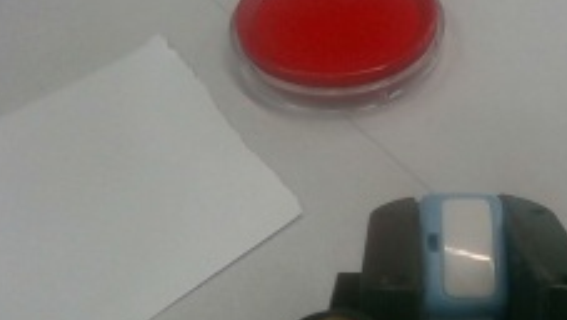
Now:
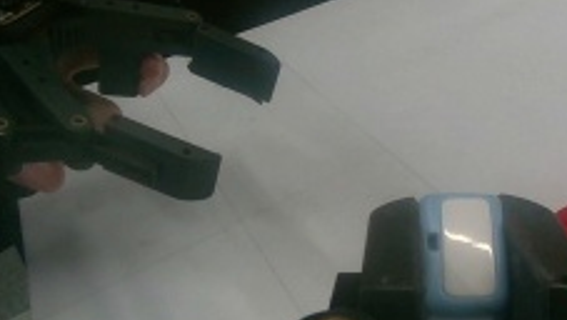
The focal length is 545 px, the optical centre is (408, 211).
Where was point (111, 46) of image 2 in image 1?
out of view
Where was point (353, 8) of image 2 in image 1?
out of view
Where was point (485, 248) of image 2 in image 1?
moved
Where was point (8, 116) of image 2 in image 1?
out of view
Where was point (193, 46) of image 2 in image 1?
out of view
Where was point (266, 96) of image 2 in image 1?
out of view
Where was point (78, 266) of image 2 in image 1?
out of view
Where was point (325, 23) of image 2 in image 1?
out of view
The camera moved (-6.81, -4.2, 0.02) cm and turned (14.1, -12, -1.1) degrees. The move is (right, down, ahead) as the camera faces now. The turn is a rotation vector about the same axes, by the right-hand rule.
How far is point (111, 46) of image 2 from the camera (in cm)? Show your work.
Match in image 1: out of view, so can't triangulate
Estimated depth ≈ 23.6 cm
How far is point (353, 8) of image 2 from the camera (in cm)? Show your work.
Match in image 1: out of view, so can't triangulate
Estimated depth ≈ 48.5 cm
